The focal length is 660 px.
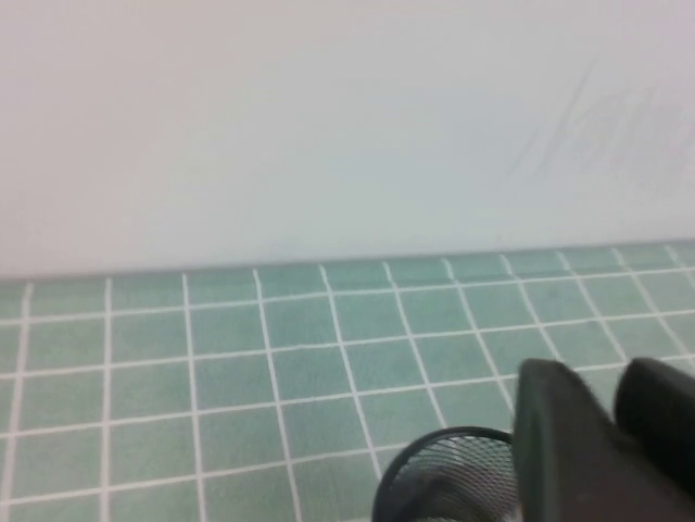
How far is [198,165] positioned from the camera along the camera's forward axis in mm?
419

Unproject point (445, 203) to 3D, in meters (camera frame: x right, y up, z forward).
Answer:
(0.078, 0.049, 0.487)

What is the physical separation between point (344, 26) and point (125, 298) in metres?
0.236

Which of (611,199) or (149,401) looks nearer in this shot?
(149,401)

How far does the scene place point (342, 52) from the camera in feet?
1.233

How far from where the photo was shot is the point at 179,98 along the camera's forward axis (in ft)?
1.249

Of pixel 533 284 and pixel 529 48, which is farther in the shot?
pixel 533 284

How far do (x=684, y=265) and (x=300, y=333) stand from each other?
34.1 centimetres

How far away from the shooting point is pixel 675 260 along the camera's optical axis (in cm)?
56.9

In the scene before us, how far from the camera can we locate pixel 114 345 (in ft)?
1.405

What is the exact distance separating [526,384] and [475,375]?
0.351m

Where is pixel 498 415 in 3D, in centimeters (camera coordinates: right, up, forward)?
(10.2, -9.4, 42.6)

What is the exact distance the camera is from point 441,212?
0.494 metres

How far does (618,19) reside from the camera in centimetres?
39.3

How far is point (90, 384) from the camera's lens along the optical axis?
40.4cm

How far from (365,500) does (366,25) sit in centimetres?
26.4

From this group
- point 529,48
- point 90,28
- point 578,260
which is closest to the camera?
point 90,28

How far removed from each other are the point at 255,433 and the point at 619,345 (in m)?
0.273

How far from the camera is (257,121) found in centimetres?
40.2

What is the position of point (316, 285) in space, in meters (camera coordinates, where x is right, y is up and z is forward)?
(-0.018, -0.012, 0.493)

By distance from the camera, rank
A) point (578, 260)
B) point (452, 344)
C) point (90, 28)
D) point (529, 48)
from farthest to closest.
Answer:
point (578, 260) → point (452, 344) → point (529, 48) → point (90, 28)

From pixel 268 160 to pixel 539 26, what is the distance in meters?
0.181

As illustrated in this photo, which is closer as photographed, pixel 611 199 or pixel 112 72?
pixel 112 72
